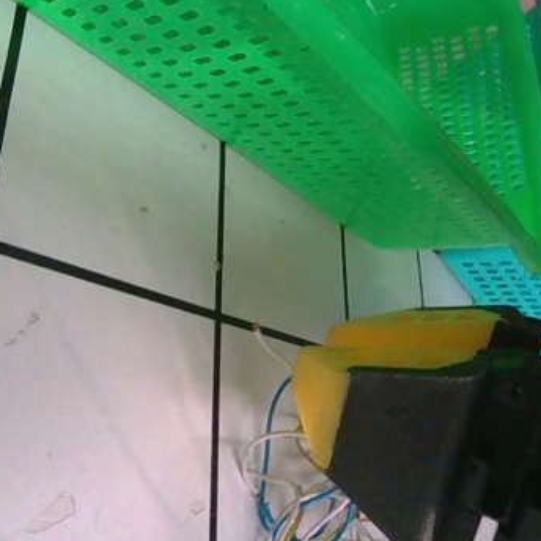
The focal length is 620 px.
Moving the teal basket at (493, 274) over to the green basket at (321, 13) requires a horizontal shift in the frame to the left.
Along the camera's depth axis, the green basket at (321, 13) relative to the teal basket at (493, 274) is closer.
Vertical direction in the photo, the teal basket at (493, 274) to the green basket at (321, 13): up.
